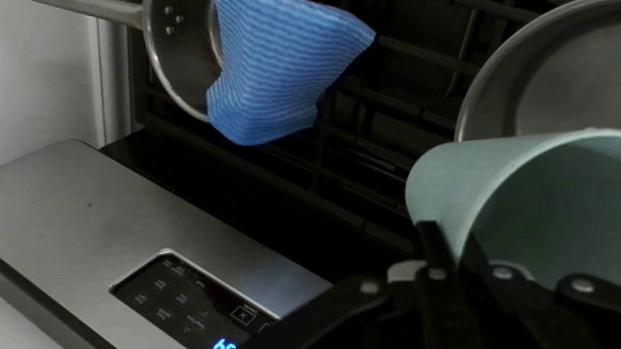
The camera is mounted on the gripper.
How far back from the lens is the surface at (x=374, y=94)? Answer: Depth: 48.8 centimeters.
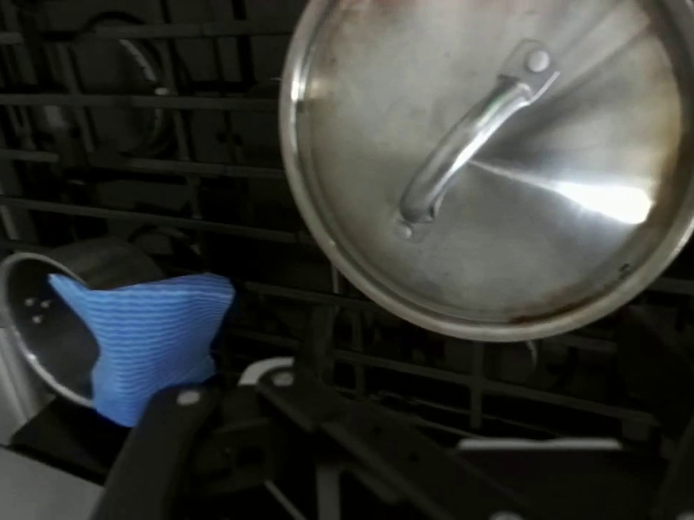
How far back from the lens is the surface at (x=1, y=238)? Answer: Depth: 64.1 centimeters.
